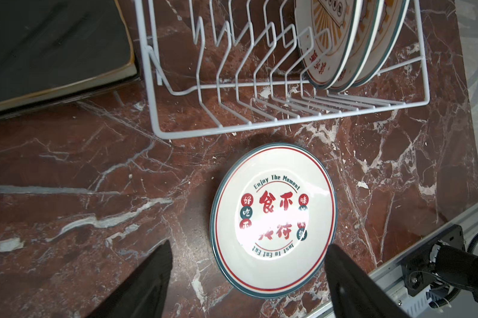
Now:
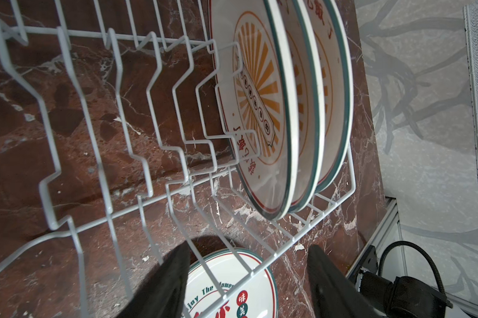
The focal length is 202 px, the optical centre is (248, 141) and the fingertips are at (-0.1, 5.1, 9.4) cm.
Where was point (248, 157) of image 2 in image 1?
[317, 59]
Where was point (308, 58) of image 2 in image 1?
out of view
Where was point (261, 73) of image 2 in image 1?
out of view
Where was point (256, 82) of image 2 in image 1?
out of view
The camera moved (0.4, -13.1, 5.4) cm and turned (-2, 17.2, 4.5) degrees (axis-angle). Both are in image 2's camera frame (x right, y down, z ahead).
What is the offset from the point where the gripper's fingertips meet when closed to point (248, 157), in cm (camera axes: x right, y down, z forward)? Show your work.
In image 1: (317, 59)
Lens distortion: small
Without the rotation = (317, 59) rotated by (2, -17.2, -4.5) degrees = (248, 52)
Parallax in y = 52 - 157 = -105 px
Pixels from centre = 52 - 141 = -89 px
Depth = (focal length * move down - pixels from centre * move ahead) / parallax = (202 * (-13.1) - (-89) * 5.4) / (-105) = (-2646.2 - (-480.6)) / (-105) = -2165.6 / (-105) = 20.6 cm
Right of the camera = (x - centre x) * depth / focal length = (248 - 248) * 20.6 / 202 = 0.0 cm
Down from the camera = (y - centre y) * depth / focal length = (157 - 141) * 20.6 / 202 = 1.6 cm
Offset = (right, down, depth) - fingertips = (0.0, 1.6, 20.6) - (-0.1, 5.1, 9.4) = (0.1, -3.5, 11.2) cm
Between the fingers? no
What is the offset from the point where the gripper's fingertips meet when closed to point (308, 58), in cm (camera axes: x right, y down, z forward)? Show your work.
In image 1: out of view, so can't triangulate
Depth by eye: about 10.2 cm
Right of the camera: about 3.0 cm
Down from the camera: about -4.0 cm
Offset = (right, down, depth) - fingertips = (3.0, -4.0, 10.2) - (-0.1, 5.1, 9.4) = (3.1, -9.1, 0.8) cm
Between the fingers? no
